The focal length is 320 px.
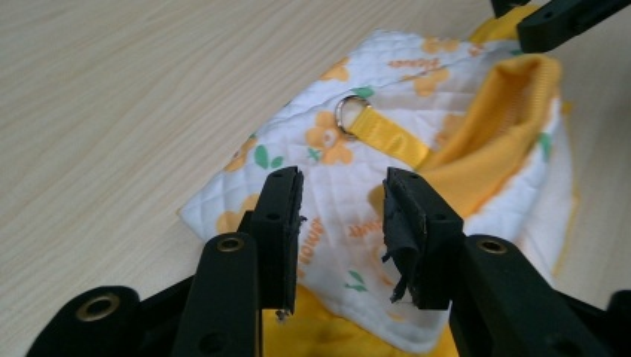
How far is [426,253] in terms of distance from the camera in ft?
0.24

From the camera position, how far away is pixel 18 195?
6.93 inches

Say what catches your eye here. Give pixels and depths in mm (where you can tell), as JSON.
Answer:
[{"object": "ribbed yellow collar", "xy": [506, 118], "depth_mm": 157}, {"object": "quilted fabric", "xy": [386, 149], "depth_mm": 172}, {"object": "metal D-ring", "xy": [350, 116]}]

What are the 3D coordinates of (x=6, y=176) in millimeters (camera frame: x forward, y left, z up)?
(181, 175, 1)

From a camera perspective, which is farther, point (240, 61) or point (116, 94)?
point (240, 61)

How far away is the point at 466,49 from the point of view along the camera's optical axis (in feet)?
0.65

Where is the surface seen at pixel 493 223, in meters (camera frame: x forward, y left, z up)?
(0.132, -0.073, -0.019)

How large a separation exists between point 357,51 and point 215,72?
0.10 metres

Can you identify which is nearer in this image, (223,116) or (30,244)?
(30,244)

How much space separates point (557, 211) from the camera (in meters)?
0.18

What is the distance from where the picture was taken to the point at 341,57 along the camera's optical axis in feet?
0.82

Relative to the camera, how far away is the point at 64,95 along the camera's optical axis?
0.700 feet

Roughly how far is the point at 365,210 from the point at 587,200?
0.15 metres

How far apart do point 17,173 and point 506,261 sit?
240 mm

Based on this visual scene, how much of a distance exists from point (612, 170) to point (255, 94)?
0.24 metres

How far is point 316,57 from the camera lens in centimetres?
24.8

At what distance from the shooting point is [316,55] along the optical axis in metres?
0.25

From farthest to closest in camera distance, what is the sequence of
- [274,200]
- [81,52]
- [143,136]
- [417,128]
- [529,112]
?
[81,52] > [143,136] > [417,128] > [529,112] > [274,200]
